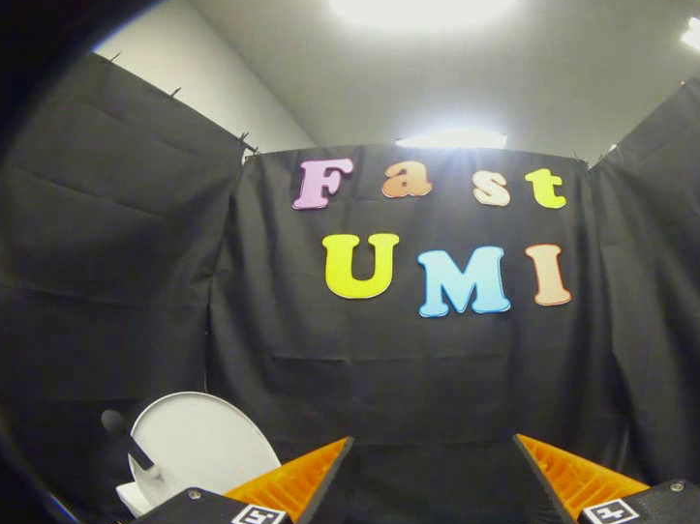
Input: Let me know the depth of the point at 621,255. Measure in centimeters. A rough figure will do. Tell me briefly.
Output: Estimated at 95 centimeters.
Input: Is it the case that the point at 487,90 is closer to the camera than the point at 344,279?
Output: no
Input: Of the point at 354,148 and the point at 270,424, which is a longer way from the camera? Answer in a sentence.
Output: The farther one is the point at 354,148.
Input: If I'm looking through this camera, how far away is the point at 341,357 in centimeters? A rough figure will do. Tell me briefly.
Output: Depth: 118 centimeters.
